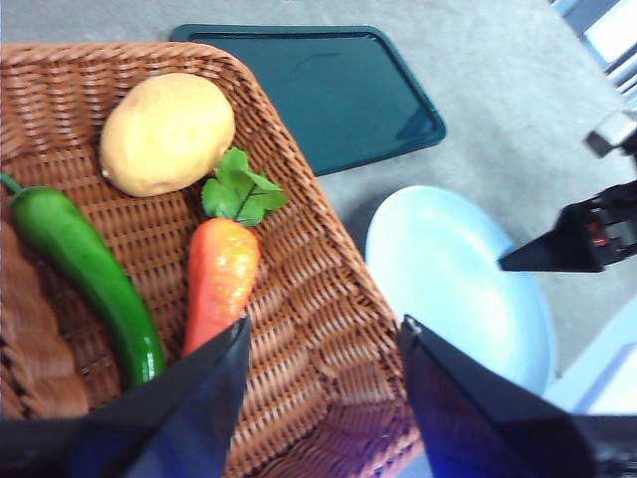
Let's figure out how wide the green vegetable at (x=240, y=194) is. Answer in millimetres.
42
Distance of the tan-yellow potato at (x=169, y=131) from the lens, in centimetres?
26
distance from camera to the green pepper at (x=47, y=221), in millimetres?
236
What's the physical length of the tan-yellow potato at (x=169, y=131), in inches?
4
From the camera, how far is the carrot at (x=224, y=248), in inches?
10
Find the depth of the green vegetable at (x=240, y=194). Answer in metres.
0.28
